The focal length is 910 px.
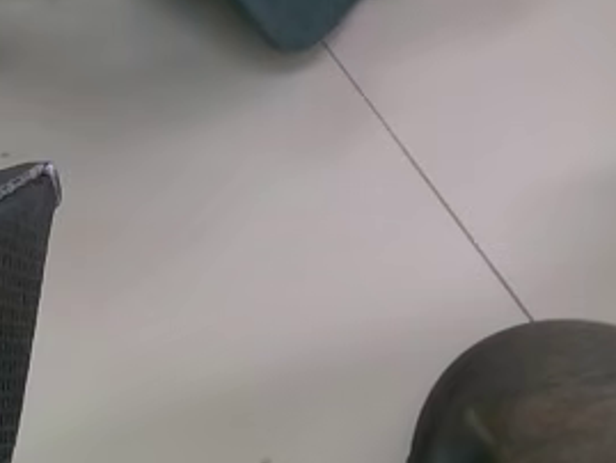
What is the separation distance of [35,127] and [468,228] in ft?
0.64

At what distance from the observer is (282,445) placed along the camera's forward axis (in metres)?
0.32

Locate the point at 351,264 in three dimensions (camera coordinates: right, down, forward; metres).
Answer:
(0.018, 0.013, 0.382)

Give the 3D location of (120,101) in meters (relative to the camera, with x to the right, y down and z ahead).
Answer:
(-0.085, -0.059, 0.401)

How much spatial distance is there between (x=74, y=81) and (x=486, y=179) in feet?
0.65

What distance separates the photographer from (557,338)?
1.223ft

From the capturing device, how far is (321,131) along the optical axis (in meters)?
0.43

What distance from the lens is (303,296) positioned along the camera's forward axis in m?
0.36

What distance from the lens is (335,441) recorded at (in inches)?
12.96

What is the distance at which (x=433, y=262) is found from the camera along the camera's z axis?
396 mm

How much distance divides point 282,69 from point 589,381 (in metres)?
0.20

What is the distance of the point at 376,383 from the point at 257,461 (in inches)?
2.29

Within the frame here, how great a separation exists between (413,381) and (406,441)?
0.03 meters

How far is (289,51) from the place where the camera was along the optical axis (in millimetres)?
434

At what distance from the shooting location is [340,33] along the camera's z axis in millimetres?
482

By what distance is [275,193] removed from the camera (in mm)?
394

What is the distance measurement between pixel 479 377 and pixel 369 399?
4.2 centimetres

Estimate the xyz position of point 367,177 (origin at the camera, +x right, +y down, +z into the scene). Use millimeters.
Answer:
(27, -25, 416)
